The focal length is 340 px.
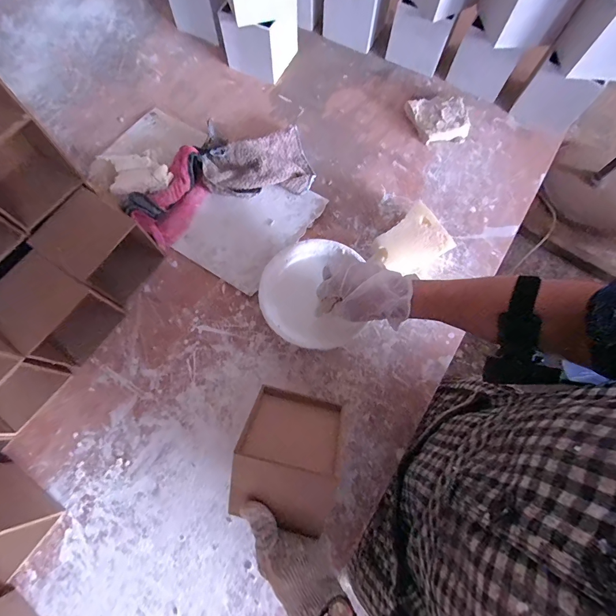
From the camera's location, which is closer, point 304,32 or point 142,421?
point 142,421

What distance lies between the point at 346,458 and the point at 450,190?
508 millimetres

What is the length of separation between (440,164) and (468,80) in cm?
22.2

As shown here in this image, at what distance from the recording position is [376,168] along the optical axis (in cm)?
65.9

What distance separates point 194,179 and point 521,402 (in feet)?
1.937

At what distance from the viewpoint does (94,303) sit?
529mm

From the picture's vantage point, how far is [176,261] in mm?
582

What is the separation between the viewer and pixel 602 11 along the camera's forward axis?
0.547m

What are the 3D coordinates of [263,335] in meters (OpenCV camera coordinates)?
(-0.070, 0.044, 0.543)

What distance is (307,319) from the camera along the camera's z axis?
0.526 m

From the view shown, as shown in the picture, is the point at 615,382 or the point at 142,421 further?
the point at 142,421

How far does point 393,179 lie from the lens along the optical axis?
0.647 metres

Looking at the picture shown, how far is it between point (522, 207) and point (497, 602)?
641 mm

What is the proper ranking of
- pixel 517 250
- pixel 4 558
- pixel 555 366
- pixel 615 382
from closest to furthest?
pixel 615 382 → pixel 555 366 → pixel 4 558 → pixel 517 250

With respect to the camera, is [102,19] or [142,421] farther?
[102,19]

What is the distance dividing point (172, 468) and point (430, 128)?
2.406ft

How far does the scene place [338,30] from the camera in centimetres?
75.3

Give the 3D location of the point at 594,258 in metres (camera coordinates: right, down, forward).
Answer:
(1.089, -0.187, 1.295)

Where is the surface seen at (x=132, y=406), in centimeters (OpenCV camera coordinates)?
(-26.4, 14.8, 51.3)

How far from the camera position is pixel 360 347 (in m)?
0.539

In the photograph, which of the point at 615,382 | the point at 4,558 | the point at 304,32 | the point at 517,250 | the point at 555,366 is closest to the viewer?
the point at 615,382

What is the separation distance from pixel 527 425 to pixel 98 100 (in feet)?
2.944

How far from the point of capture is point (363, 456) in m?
0.492
